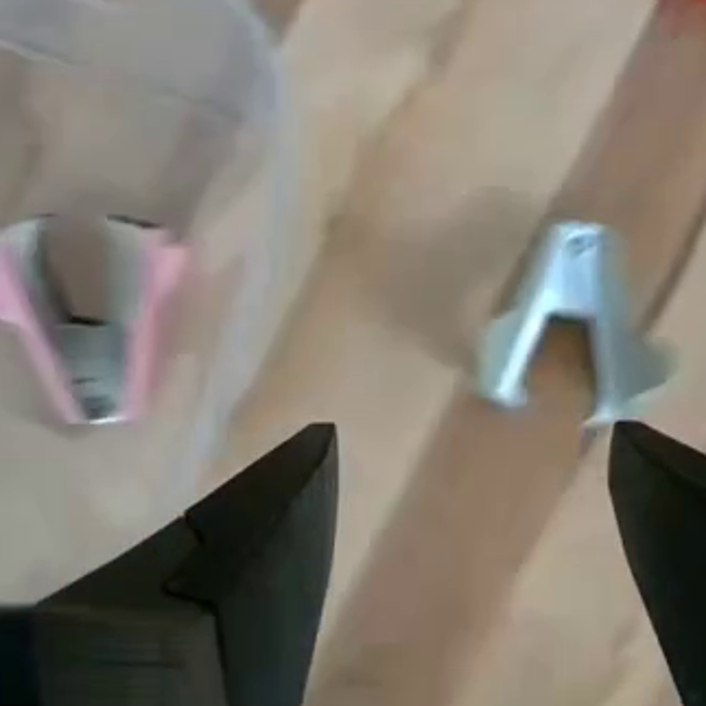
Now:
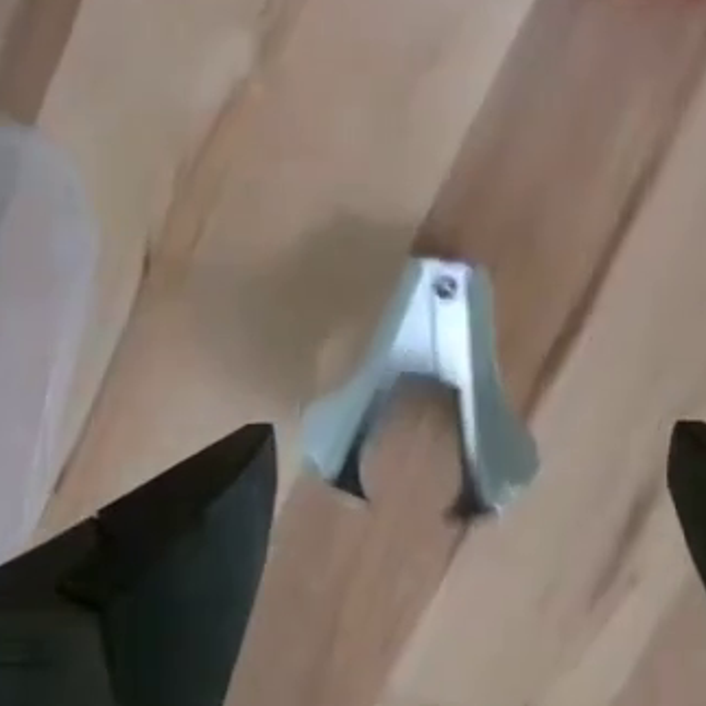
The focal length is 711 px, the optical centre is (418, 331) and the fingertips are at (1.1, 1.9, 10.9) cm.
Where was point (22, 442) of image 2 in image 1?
[210, 374]
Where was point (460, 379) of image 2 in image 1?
[590, 317]
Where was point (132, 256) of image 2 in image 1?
[317, 218]
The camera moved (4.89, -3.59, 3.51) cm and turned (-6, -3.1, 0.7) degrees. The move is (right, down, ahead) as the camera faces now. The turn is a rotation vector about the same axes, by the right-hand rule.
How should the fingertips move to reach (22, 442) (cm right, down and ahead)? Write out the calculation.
Same point in image 1: (210, 374)
Lens distortion: small
With the camera's turn undone = (210, 374) rotated by (6, 3.1, -0.7) degrees = (251, 302)
Parallax in x = 251 - 22 = 229 px
Pixels from centre = 251 - 418 = -167 px
Depth = (focal length · move right - pixels from centre · move ahead) / parallax = (711 · 4.89 - (-167) · 3.51) / 229 = (3476.79 - (-586.17)) / 229 = 4062.96 / 229 = 17.7 cm
Right of the camera = (x - centre x) · depth / focal length = (22 - 418) · 17.7 / 711 = -9.9 cm
Down from the camera = (y - centre y) · depth / focal length = (442 - 331) · 17.7 / 711 = 2.8 cm
Offset = (right, down, depth) - fingertips = (-9.9, 2.8, 17.7) - (1.1, 1.9, 10.9) = (-11.0, 0.9, 6.8) cm
Between the fingers? no
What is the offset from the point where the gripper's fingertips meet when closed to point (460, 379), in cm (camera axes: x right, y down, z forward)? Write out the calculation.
Same point in image 1: (590, 317)
Lens distortion: small
With the camera's turn undone = (590, 317) rotated by (6, 3.1, -0.7) degrees = (632, 239)
Parallax in x = 632 - 460 = 172 px
Pixels from centre = 632 - 418 = 214 px
Depth = (focal length · move right - pixels from centre · move ahead) / parallax = (711 · 4.89 - 214 · 3.51) / 172 = (3476.79 - 751.14) / 172 = 2725.65 / 172 = 15.8 cm
Right of the camera = (x - centre x) · depth / focal length = (460 - 418) · 15.8 / 711 = 0.9 cm
Down from the camera = (y - centre y) · depth / focal length = (379 - 331) · 15.8 / 711 = 1.1 cm
Offset = (right, down, depth) - fingertips = (0.9, 1.1, 15.8) - (1.1, 1.9, 10.9) = (-0.2, -0.8, 4.9) cm
Between the fingers? no
